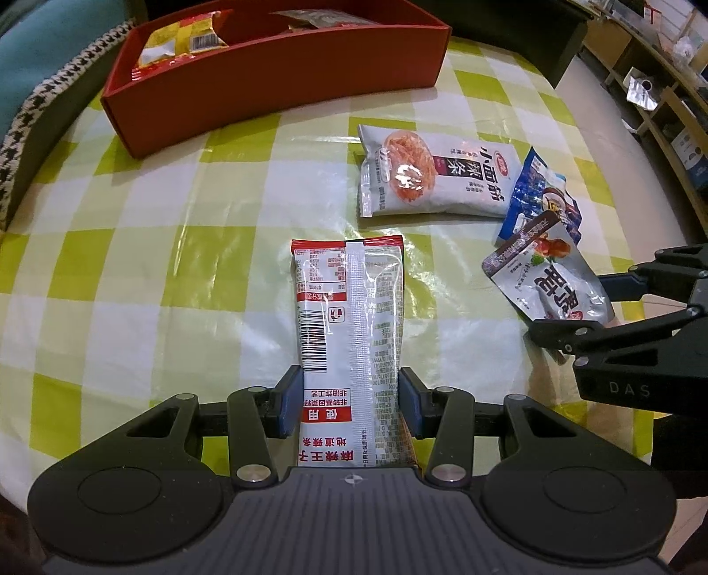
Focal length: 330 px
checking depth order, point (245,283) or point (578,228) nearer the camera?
point (245,283)

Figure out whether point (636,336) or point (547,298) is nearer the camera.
point (636,336)

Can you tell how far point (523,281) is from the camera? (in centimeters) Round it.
19

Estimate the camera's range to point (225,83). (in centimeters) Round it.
19

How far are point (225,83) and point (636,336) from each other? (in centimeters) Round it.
29

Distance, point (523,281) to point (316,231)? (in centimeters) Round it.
14

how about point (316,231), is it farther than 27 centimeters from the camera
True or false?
false

